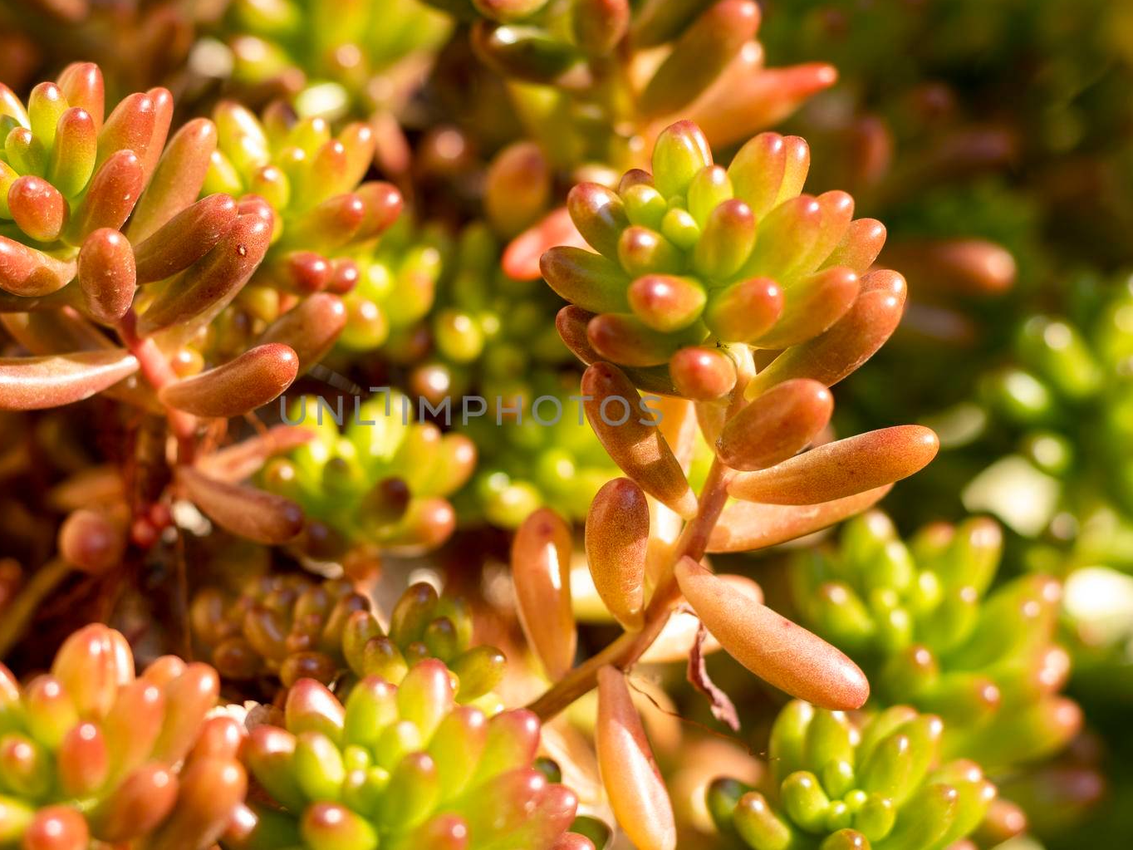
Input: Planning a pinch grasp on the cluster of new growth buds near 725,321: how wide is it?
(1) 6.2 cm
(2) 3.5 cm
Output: 2
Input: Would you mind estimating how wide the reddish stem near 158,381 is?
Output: 0.3 cm
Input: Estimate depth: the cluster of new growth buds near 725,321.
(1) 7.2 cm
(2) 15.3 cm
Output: 2
